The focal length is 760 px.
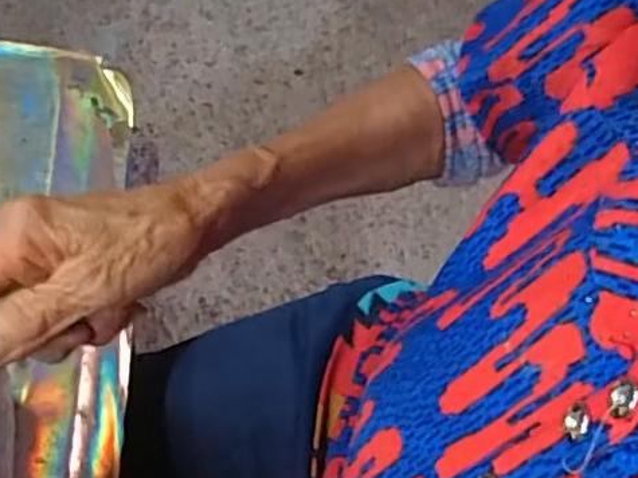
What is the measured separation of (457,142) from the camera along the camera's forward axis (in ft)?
1.362

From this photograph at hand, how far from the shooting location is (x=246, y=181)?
327mm

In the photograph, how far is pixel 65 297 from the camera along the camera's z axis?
28.2cm

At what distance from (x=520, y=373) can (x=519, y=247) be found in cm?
6.4

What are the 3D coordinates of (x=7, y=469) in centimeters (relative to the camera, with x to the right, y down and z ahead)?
(-16.6, 12.2, 37.9)

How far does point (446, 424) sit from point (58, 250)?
0.169 metres

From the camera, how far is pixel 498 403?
278 mm

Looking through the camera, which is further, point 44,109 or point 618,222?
point 44,109

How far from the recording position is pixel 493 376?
283 millimetres

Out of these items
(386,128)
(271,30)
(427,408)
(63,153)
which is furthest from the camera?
(271,30)

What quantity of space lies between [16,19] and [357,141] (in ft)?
3.980

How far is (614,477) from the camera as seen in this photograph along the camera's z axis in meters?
0.220

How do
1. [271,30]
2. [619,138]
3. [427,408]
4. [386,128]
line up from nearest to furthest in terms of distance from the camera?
[619,138] < [427,408] < [386,128] < [271,30]

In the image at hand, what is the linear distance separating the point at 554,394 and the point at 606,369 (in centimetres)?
2.3

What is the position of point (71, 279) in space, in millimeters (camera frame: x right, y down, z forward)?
(-95, 16, 282)

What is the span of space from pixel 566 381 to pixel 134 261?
0.160 meters

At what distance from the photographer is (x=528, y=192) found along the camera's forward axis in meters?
0.309

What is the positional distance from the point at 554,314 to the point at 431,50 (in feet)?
0.670

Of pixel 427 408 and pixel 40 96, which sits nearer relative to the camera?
pixel 427 408

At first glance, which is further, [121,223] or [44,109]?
[44,109]

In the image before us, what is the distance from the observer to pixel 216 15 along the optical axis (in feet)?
4.700

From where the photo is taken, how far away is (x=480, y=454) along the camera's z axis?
0.282 meters

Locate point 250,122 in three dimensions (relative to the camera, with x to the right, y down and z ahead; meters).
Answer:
(-0.119, -0.194, 1.290)
